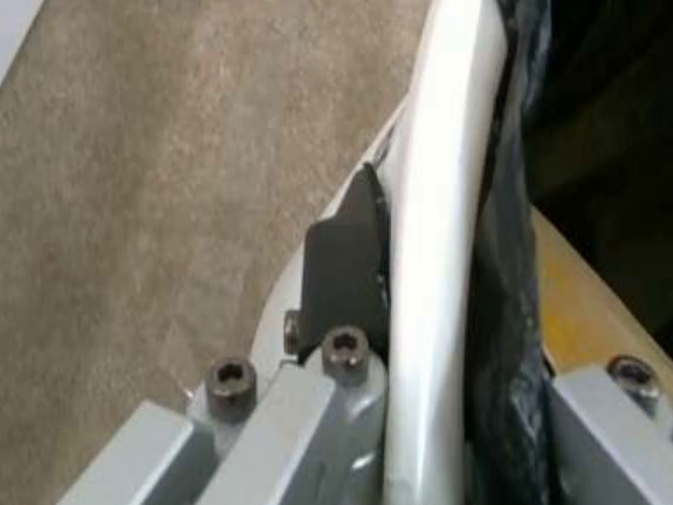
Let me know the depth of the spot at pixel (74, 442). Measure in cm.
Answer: Approximately 43 cm
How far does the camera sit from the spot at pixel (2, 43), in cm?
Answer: Approximately 49 cm
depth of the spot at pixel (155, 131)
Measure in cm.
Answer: Approximately 54 cm
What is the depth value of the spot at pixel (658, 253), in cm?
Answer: Approximately 22 cm
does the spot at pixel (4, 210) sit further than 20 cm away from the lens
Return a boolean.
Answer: True
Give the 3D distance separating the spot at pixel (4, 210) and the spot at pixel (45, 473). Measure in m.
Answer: Approximately 0.17 m
